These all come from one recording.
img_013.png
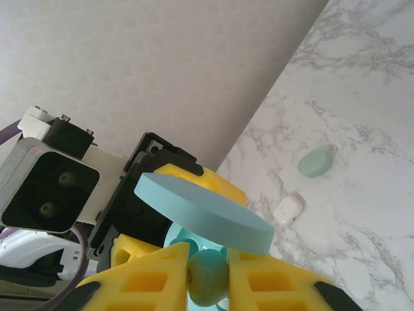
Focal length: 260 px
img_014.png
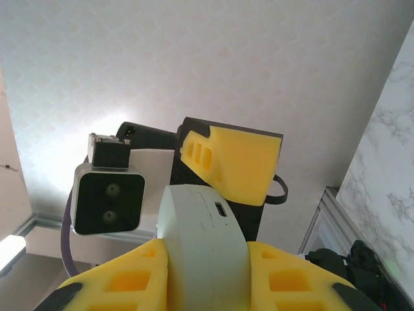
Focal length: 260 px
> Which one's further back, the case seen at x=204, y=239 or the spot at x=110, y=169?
spot at x=110, y=169
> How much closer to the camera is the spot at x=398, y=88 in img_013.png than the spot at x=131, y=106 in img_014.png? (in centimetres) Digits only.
26.3
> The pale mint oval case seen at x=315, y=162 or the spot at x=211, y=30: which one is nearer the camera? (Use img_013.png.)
pale mint oval case seen at x=315, y=162
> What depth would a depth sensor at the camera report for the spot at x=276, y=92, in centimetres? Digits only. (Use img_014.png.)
65.8
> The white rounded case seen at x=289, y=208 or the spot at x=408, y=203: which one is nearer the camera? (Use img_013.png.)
spot at x=408, y=203
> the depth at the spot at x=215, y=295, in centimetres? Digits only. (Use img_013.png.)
8.0
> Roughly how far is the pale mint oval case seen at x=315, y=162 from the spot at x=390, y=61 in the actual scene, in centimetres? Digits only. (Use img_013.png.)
21.7
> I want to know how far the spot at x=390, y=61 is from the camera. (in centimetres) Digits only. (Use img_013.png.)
44.1
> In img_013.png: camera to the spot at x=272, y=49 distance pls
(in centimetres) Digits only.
71.2
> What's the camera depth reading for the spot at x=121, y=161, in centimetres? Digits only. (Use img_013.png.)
18.2
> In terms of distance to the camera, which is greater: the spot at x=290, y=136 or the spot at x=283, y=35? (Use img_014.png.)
spot at x=290, y=136
